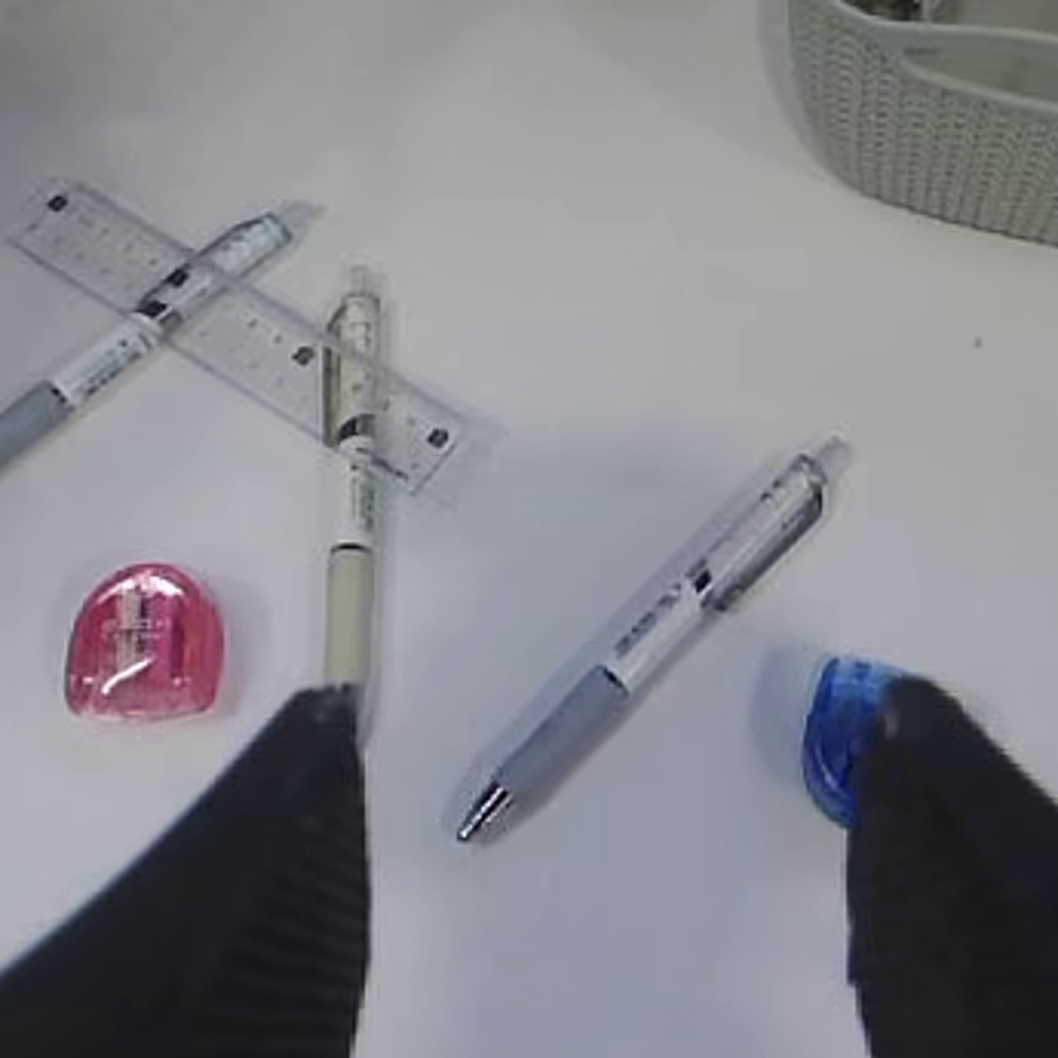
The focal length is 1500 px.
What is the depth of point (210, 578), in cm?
42.2
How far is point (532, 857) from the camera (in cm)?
38.2
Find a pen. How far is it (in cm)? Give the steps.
Pixel: (752, 544)
Edge pixels: (460, 841), (845, 449)
Span in pixels = sqrt((845 - 460)^2 + (841 - 449)^2) = 549 px
Physical span ≈ 15.2 cm
Depth = focal length * physical span / span in pixels = 1500 * 15.2 / 549 = 41.5 cm
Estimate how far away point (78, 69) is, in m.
0.513
